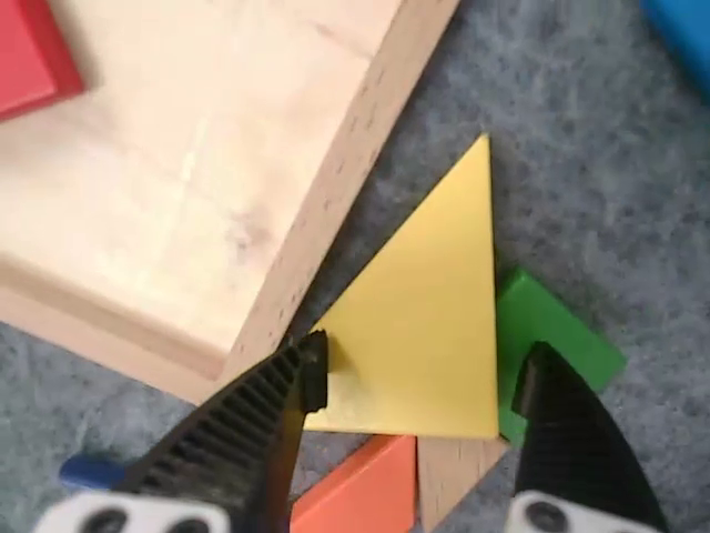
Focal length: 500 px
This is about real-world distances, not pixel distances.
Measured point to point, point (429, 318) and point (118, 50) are two hundred forty-one millimetres apart.
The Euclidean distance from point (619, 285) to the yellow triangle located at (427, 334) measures one hundred forty-one millimetres.
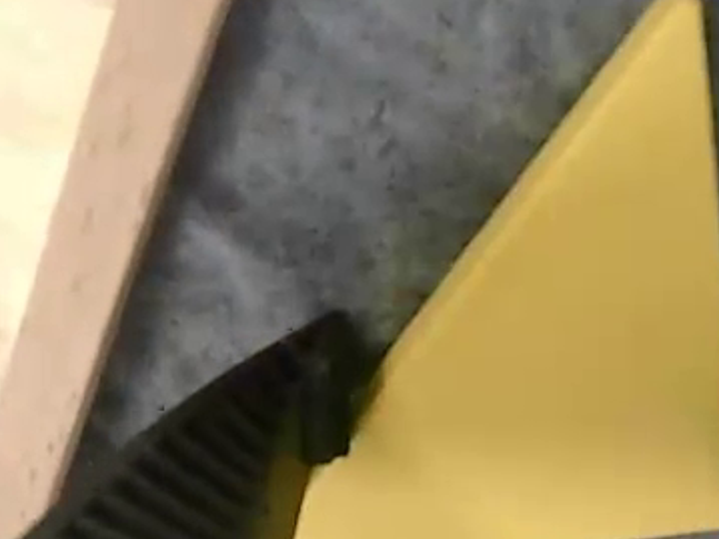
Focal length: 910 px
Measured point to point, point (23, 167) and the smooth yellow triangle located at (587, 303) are one hundred fifty-six millimetres apart.
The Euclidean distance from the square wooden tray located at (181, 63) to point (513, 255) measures ninety-eight millimetres.
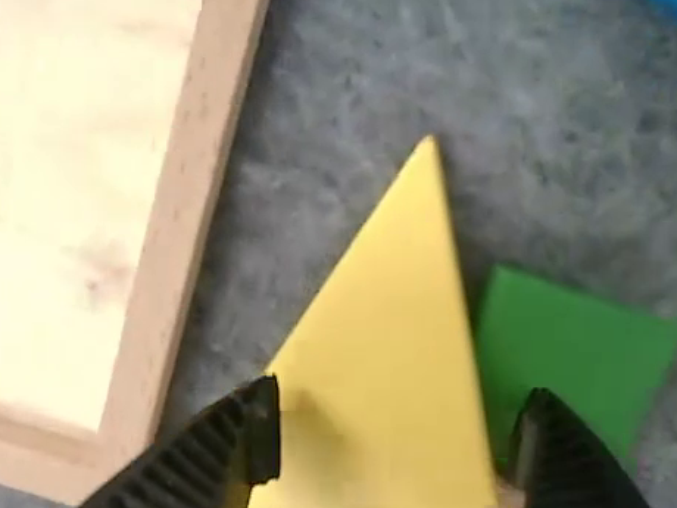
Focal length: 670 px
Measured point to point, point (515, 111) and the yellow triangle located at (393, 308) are ninety-one millimetres apart.
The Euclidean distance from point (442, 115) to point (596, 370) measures one hundred fifteen millimetres.
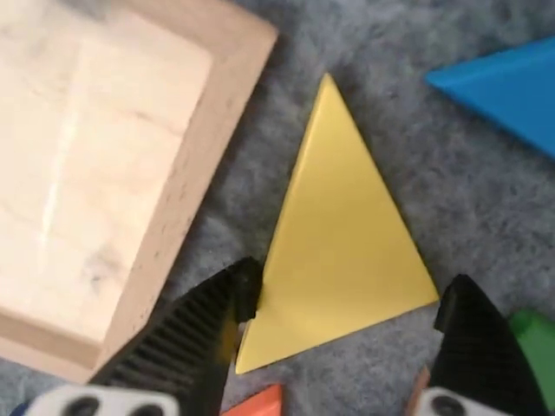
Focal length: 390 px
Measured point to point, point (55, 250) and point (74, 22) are one hundred thirty-nine millimetres apart.
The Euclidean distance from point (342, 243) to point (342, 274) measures twenty-two millimetres.
